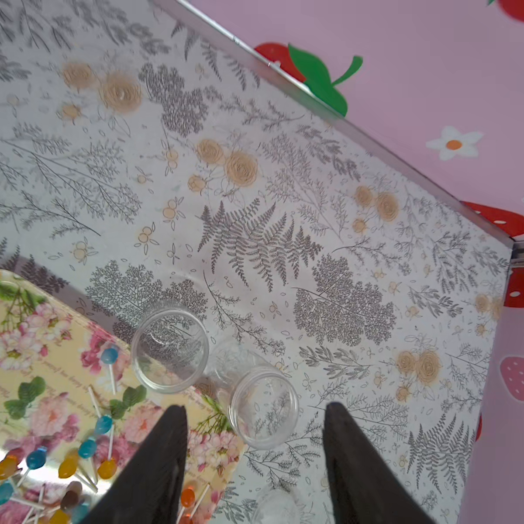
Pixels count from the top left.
quick check: the flowered tray at (0, 368) left or right of the tool tip
I'm going with left.
Give the along-axis distance from the fingertip plane to the flowered tray at (0, 368). Give it in centimeters.
I'd say 12.9 cm.
